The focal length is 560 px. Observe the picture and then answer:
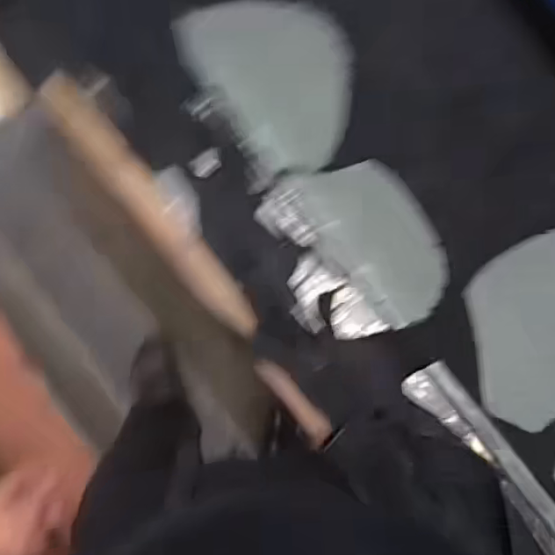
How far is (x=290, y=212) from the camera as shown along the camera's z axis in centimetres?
60.6

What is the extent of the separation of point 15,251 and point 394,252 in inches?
53.35

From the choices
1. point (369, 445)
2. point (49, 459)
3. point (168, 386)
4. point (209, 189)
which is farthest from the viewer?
point (49, 459)

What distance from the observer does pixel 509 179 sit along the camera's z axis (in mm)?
597

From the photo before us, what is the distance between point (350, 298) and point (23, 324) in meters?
1.39

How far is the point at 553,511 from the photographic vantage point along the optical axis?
583 millimetres

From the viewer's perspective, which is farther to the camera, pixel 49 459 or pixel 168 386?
pixel 49 459

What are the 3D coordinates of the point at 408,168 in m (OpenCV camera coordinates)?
(0.159, -0.132, 0.659)

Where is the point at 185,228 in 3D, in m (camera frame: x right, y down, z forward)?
(-0.093, -0.050, 0.581)

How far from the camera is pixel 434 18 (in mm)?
631

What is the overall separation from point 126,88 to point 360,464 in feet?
1.63

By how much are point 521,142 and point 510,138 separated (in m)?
0.01

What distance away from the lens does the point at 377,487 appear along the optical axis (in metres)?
0.54

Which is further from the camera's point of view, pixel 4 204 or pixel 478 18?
pixel 4 204

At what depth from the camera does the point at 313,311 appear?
23.19 inches

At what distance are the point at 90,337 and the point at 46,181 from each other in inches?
18.23

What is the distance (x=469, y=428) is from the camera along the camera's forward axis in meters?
0.59

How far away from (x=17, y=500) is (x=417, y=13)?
0.71 metres

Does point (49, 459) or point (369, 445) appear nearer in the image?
point (369, 445)

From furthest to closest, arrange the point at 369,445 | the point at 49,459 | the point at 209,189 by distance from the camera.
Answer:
the point at 49,459 > the point at 209,189 > the point at 369,445

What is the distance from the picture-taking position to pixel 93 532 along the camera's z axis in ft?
1.85

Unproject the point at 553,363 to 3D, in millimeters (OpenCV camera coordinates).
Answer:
(305, 95, 591)

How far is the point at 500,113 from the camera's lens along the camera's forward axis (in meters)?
0.60
